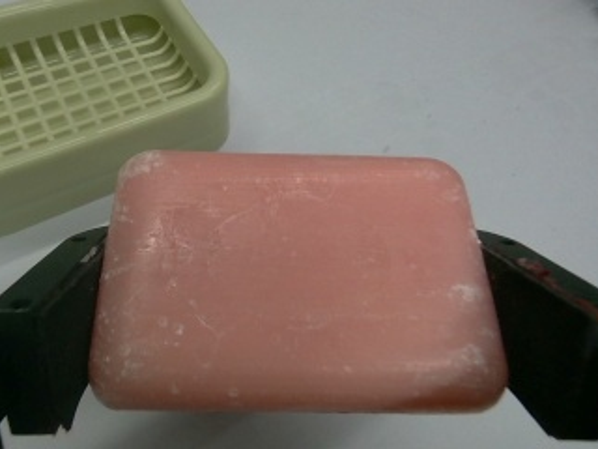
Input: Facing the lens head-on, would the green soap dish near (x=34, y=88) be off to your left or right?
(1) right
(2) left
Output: 1
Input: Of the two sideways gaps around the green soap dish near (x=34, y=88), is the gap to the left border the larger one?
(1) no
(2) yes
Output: 1
